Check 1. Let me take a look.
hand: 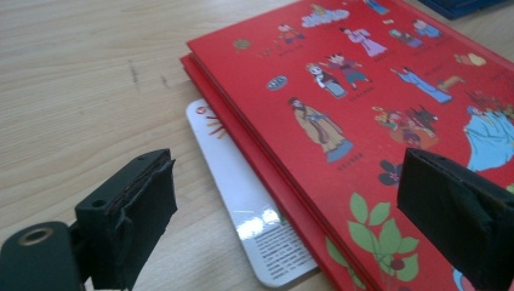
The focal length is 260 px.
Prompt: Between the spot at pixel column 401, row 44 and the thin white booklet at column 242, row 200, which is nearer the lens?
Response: The thin white booklet at column 242, row 200.

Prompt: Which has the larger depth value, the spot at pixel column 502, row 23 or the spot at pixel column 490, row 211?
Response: The spot at pixel column 502, row 23.

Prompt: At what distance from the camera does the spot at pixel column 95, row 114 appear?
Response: 19.1 cm.

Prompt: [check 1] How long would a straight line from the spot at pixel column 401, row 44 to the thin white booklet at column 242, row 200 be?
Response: 15.8 cm.

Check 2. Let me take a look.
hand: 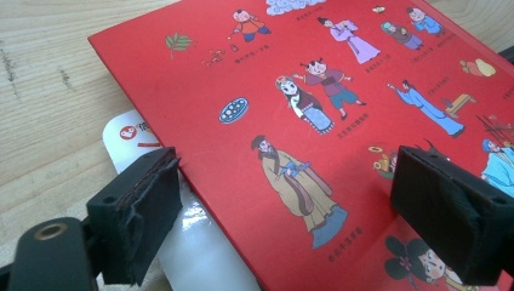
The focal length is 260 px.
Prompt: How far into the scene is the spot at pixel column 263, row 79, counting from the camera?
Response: 10.8 cm.

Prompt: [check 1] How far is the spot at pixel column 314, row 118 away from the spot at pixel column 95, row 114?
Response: 15.7 cm.

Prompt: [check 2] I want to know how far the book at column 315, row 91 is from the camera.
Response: 10.9 cm.

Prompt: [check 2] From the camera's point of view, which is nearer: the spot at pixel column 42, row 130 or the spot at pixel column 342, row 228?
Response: The spot at pixel column 342, row 228.

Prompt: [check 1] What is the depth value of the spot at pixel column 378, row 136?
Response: 14.6 cm.

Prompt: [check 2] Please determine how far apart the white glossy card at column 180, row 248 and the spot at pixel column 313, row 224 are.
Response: 4.8 cm.

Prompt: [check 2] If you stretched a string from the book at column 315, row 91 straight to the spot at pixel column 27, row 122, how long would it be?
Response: 12.9 cm.

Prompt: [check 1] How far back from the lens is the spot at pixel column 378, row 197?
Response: 12.8 cm.

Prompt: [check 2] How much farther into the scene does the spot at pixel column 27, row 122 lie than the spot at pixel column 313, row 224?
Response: 3.3 cm.

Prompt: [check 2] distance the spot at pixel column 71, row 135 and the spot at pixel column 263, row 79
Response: 9.1 cm.

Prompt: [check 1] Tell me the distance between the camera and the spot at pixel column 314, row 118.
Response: 15.3 cm.

